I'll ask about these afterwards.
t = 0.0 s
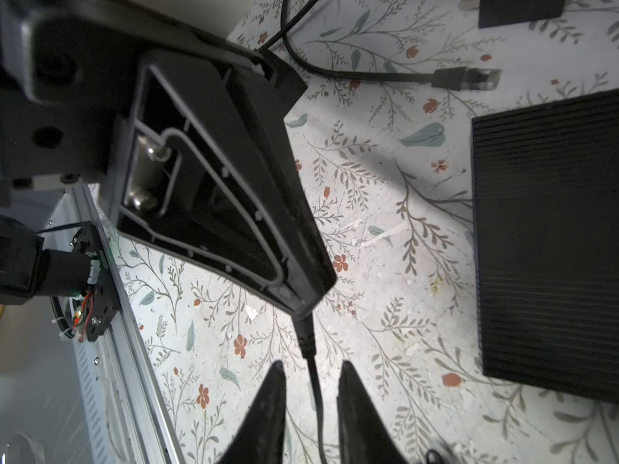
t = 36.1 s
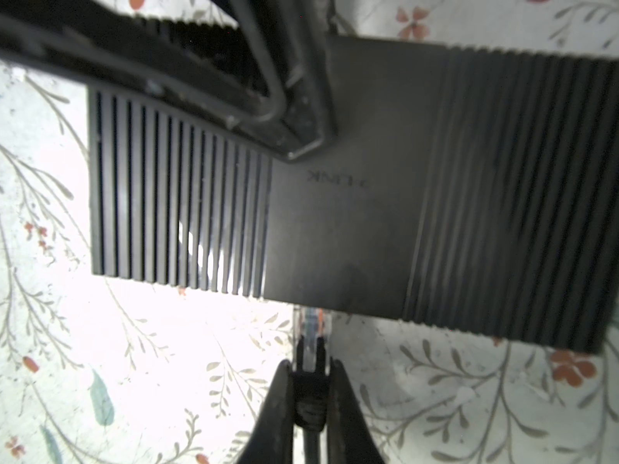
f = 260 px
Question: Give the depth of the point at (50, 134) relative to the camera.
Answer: roughly 10.0 centimeters

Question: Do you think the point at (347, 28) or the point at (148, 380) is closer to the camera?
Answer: the point at (347, 28)

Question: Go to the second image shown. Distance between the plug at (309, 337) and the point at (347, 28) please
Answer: roughly 9.2 centimeters

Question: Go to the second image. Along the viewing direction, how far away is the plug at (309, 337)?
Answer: roughly 7.7 centimeters

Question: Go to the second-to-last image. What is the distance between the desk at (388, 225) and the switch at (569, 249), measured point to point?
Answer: roughly 10.1 centimeters

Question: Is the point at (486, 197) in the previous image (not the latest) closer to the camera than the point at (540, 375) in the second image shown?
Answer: no

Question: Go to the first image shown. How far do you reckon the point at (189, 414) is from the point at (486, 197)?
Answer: roughly 31.2 centimeters

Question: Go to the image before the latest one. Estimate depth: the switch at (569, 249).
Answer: roughly 12.6 centimeters

